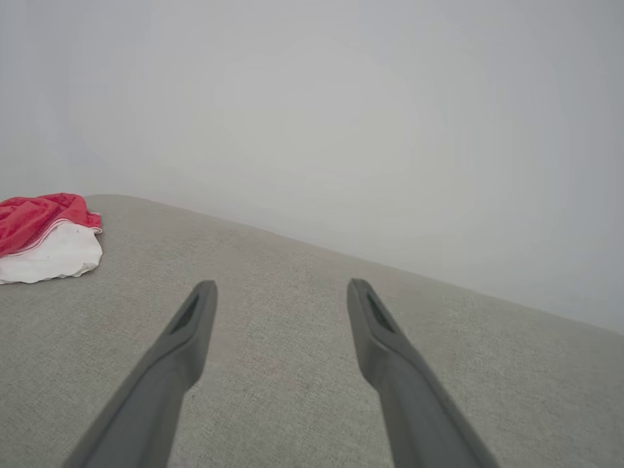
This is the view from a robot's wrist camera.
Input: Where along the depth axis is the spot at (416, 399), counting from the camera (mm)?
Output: I'd say 67 mm.
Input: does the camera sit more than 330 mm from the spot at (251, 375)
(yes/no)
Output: No.
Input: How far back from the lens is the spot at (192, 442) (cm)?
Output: Roughly 21.4 cm from the viewpoint.
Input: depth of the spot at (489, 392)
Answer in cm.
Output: Looks like 28.0 cm.
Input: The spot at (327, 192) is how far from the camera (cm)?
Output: 60.7 cm.
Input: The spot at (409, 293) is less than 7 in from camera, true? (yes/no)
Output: No.
